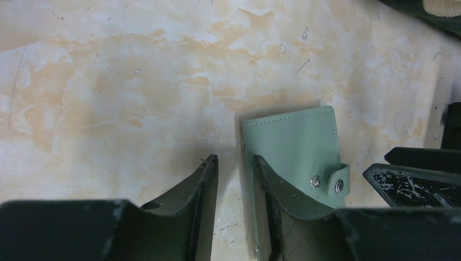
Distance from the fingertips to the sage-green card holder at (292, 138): 4.4 cm.
